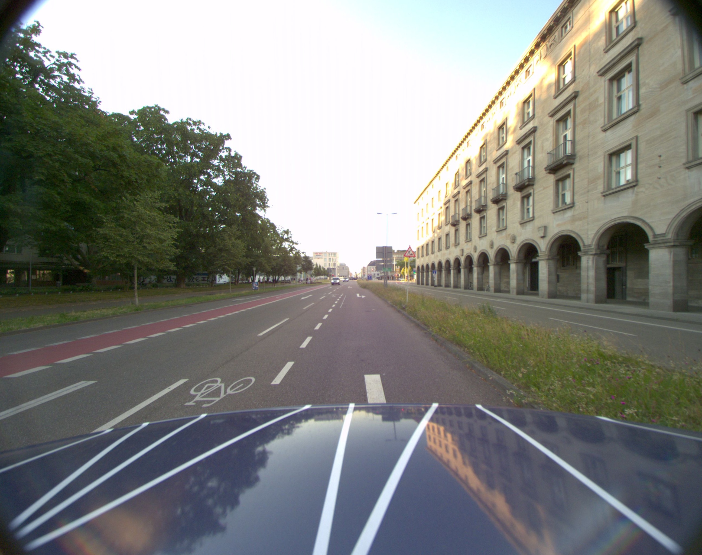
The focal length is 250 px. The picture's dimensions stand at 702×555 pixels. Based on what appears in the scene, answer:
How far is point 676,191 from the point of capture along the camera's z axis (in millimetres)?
11223

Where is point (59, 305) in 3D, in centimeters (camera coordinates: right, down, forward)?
(-1700, 144, 1433)

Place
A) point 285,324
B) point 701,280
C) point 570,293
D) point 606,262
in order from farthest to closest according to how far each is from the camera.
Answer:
point 570,293 → point 606,262 → point 701,280 → point 285,324

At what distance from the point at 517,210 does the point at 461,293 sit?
10.3 meters

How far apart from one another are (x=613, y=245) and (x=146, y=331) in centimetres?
2732

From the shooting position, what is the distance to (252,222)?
30079 millimetres

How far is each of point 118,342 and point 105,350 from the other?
82cm

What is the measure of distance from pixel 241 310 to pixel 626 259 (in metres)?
24.8

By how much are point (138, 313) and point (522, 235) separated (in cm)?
2790

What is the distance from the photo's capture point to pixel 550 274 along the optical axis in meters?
18.6

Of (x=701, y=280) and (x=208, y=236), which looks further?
(x=208, y=236)

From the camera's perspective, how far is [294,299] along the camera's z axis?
20012 mm

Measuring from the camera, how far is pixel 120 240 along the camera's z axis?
12.9m

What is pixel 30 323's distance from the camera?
32.0 feet

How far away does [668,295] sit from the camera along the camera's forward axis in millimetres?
11550

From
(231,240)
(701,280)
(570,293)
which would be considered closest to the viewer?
(701,280)

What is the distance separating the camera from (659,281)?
1184cm

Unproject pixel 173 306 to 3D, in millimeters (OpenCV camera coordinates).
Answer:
(-10919, 1617, 15041)

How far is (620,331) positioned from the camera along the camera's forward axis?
27.1 ft

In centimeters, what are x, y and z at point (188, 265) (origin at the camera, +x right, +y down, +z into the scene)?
(-1779, -163, 2674)

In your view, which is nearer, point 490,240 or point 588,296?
point 588,296

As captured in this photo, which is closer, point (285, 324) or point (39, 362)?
point (39, 362)

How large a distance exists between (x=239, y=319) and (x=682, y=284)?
23251 millimetres
